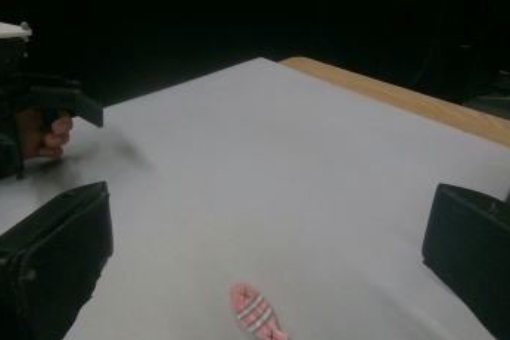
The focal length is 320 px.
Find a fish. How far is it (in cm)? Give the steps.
Location: (258, 315)
Edges: (244, 327), (271, 309)
Apparent size = sqrt((271 - 244)**2 + (327 - 309)**2) = 32 px
Physical size ~ 2.2 cm
Depth = focal length * physical size / apparent size = 320 * 2.2 / 32 = 22.0 cm
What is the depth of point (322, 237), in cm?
26.9
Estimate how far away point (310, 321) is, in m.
0.213
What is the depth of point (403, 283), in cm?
22.7
